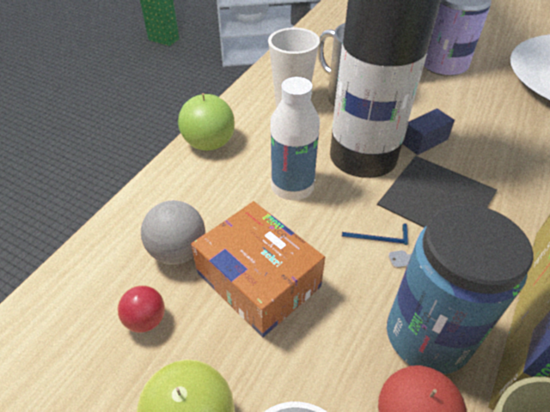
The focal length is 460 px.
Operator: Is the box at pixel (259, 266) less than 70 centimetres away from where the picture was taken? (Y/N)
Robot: Y.
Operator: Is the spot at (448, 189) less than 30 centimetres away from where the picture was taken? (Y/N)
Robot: N.
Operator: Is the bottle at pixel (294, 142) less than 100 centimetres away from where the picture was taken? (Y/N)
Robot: Y.
